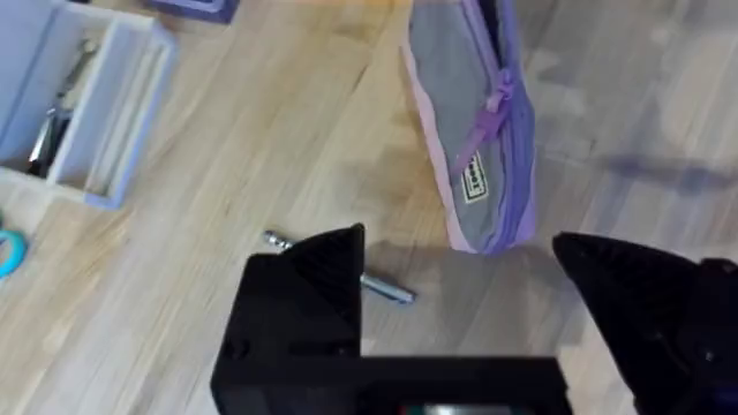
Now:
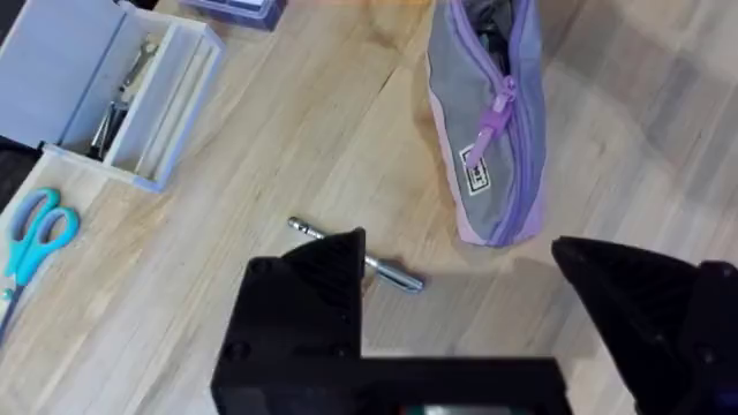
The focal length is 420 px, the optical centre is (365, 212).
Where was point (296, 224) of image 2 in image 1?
[273, 238]
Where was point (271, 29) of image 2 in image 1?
[228, 22]
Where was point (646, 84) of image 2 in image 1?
[634, 74]
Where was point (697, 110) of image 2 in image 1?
[686, 100]
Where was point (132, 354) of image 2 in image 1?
[98, 391]
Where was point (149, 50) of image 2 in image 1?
[89, 49]
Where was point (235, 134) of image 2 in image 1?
[197, 141]
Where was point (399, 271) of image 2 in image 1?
[388, 284]
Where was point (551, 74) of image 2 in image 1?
[536, 65]
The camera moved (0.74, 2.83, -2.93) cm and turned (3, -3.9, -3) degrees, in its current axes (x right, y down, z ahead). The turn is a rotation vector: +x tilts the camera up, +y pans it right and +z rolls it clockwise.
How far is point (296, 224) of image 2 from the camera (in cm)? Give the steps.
Same point in image 1: (273, 238)
Lens distortion: small
With the camera's turn undone = (273, 238) rotated by (-3, 3.9, 3) degrees = (300, 256)
Disparity in y = 256 - 224 = 32 px
Pixels from centre = 256 - 212 = 44 px
Depth = (focal length × move down - pixels from centre × move ahead) / disparity = (420 × 2.83 - 44 × (-2.93)) / 32 = (1188.6 - (-128.92)) / 32 = 1317.52 / 32 = 41.2 cm
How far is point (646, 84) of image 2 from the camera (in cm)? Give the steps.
Same point in image 1: (634, 74)
Lens distortion: small
With the camera's turn undone = (634, 74) rotated by (-3, 3.9, 3) degrees = (678, 107)
Disparity in x = 678 - 646 = 32 px
Pixels from centre = 678 - 365 = 313 px
Depth = (focal length × move right - pixels from centre × move ahead) / disparity = (420 × 0.74 - 313 × (-2.93)) / 32 = (310.8 - (-917.09)) / 32 = 1227.89 / 32 = 38.4 cm
